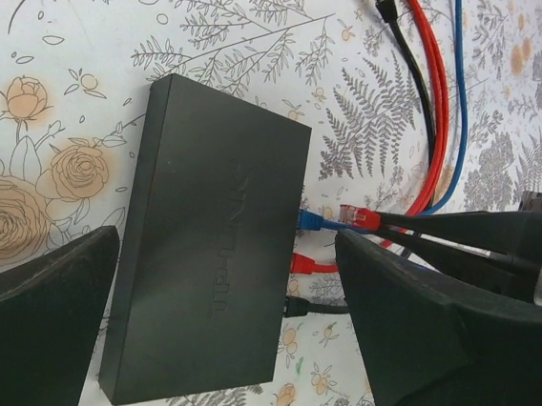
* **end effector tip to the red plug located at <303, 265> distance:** 11.6 cm.
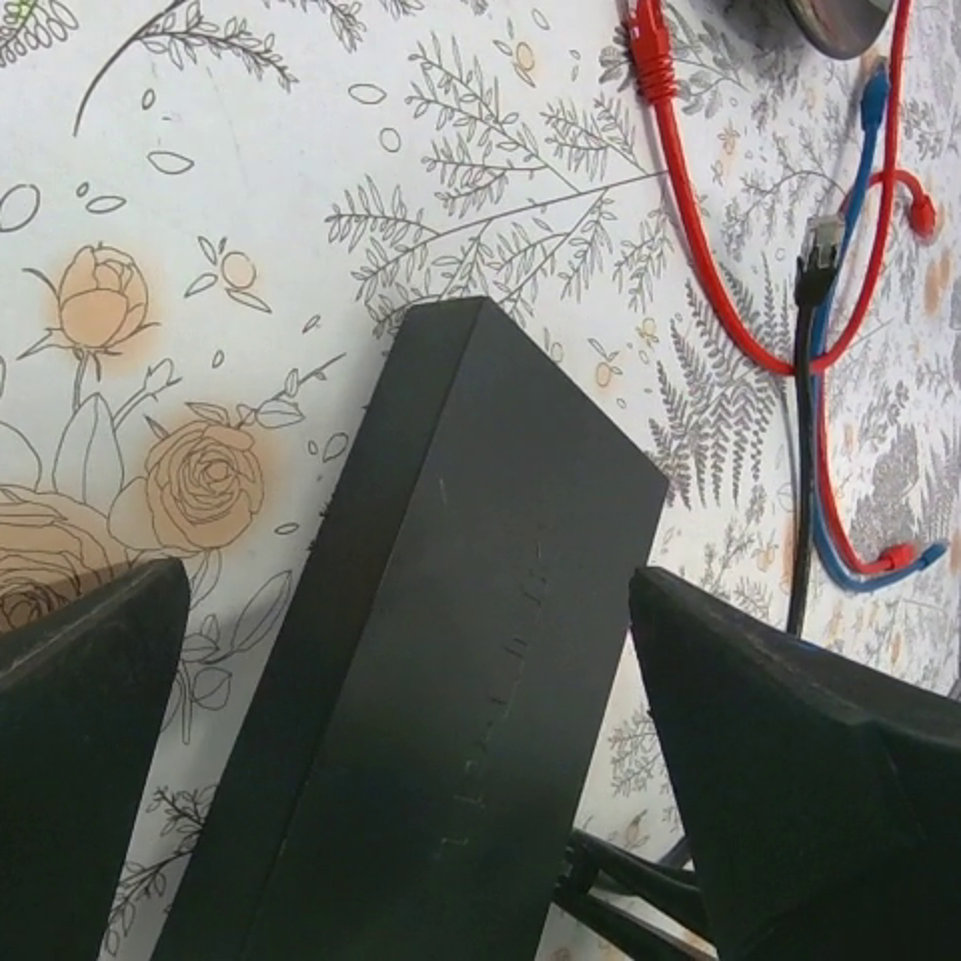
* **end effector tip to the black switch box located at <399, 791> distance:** 4.6 cm.
